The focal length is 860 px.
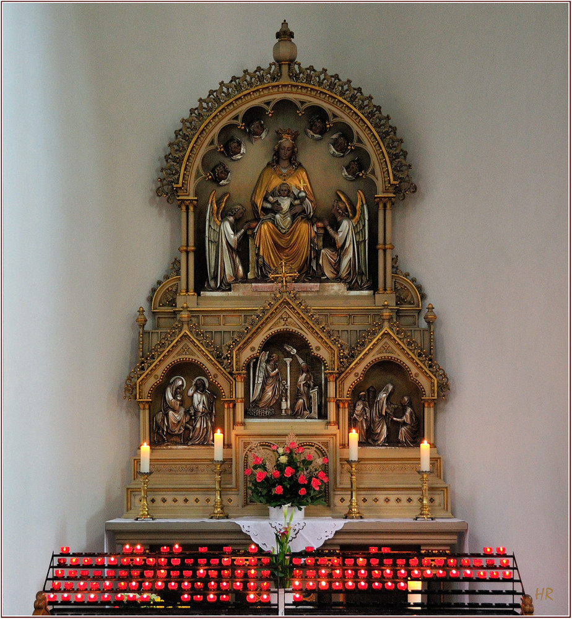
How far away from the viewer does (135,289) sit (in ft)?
29.0

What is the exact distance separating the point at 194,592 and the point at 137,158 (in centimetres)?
484

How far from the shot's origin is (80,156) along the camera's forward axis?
798 centimetres

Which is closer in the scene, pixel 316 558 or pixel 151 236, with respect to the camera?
pixel 316 558

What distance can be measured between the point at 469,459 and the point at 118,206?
14.0 ft

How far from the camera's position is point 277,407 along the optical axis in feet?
27.8

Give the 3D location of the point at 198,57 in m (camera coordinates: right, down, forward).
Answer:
(-0.94, -2.71, 9.25)

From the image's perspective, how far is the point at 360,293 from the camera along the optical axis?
8.63 metres

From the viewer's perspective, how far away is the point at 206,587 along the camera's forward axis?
6.58 meters

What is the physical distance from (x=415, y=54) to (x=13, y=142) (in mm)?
4507

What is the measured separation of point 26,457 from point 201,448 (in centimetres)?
230

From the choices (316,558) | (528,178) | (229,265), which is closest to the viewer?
(316,558)

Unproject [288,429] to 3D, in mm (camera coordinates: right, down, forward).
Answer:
(21, 1141, 8156)

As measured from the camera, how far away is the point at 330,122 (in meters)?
8.70

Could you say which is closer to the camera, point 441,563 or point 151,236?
point 441,563

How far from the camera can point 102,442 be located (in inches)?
321

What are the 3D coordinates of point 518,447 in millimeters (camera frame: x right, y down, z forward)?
(1942, 1156, 7188)

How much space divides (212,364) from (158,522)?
155 centimetres

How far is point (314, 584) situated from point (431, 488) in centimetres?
258

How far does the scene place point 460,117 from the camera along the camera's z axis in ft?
27.8

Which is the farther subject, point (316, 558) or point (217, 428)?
point (217, 428)

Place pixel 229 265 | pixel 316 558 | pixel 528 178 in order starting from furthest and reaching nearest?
pixel 229 265 > pixel 528 178 > pixel 316 558

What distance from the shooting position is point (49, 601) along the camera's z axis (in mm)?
5711
